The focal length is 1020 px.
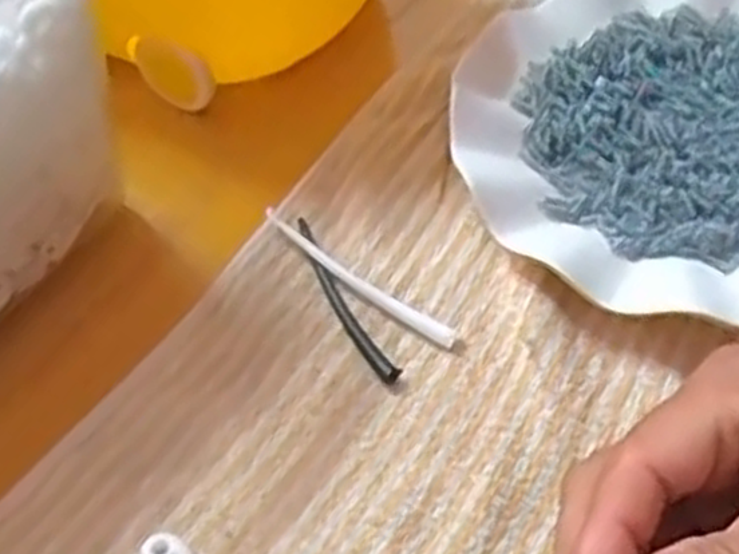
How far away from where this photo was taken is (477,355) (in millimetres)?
372

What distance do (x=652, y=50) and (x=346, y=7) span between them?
132 millimetres

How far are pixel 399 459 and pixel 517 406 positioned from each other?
0.046 metres

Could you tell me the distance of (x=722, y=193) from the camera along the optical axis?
0.392m

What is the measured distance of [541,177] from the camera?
40.8cm

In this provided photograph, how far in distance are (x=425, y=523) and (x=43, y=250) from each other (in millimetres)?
179

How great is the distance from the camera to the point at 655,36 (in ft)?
1.444

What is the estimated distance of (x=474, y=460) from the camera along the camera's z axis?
1.142 ft

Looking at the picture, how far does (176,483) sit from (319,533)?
2.14 inches

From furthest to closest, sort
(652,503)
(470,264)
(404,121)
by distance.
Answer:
(404,121) > (470,264) > (652,503)

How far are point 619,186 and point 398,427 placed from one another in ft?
0.430

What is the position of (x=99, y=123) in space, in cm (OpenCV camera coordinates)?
(-10.1, -5.7, 38.1)

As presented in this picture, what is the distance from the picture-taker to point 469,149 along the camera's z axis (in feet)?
1.322

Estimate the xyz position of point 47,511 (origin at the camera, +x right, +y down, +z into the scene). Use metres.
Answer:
(-0.110, 0.080, 0.346)

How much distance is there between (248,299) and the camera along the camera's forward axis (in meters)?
0.388

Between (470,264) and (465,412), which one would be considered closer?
(465,412)

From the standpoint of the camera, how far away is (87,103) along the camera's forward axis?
369mm

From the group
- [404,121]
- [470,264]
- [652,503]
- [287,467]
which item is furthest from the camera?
[404,121]

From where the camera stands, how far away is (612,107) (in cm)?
41.9

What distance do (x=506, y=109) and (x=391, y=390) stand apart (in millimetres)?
134

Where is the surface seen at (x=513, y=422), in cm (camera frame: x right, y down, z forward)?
(5.0, 5.0, 35.5)

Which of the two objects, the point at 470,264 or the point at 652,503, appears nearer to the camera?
the point at 652,503
